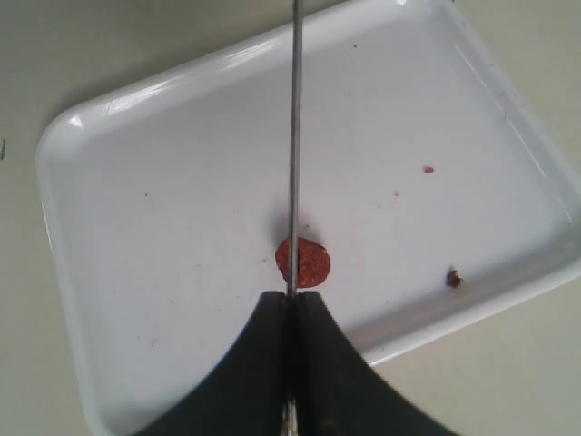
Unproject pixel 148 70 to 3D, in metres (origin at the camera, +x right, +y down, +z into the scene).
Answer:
(-0.089, -0.082, 0.285)

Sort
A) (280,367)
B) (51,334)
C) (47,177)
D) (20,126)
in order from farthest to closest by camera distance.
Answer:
(20,126) → (47,177) → (51,334) → (280,367)

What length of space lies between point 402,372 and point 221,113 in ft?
0.556

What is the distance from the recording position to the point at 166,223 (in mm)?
242

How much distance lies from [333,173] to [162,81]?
11.7 cm

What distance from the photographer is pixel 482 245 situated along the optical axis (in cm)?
22.1

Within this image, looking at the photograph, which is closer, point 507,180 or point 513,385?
point 513,385

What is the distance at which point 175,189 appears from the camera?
0.817 feet

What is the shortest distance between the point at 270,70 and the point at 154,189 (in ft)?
0.325

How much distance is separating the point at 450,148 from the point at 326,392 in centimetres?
19.6

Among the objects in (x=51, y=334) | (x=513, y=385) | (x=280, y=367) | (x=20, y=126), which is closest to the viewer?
(x=280, y=367)

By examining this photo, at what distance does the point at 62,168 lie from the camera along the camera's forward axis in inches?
10.30

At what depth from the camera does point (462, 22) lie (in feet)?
0.863

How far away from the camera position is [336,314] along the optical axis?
0.711ft

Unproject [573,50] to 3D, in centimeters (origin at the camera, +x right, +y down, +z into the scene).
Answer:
(16.5, -8.7, 26.1)

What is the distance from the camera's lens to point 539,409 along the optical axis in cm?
19.7

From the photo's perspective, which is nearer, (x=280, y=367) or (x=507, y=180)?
(x=280, y=367)

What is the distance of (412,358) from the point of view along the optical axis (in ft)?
0.686

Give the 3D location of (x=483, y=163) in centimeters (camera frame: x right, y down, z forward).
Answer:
(10.2, -1.9, 23.6)

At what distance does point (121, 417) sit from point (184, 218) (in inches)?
3.89

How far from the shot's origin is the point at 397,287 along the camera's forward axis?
218mm

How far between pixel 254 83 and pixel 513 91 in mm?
144

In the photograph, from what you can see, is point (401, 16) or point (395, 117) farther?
point (401, 16)
